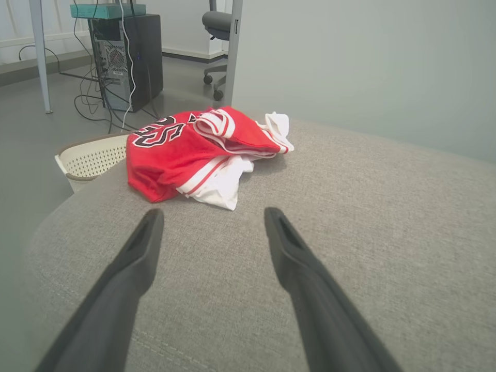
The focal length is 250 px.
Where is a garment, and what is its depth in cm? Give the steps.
Location: (197, 150)
Edges: (204, 203), (214, 108)
Size in the image = sqrt((214 - 204)^2 + (203 - 108)^2) = 96 px
Real size: about 11.1 cm
Depth = focal length * real size / size in the image = 250 * 11.1 / 96 = 28.9 cm
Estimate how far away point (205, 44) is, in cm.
245.6
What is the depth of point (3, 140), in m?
1.152
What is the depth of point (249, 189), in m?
0.292
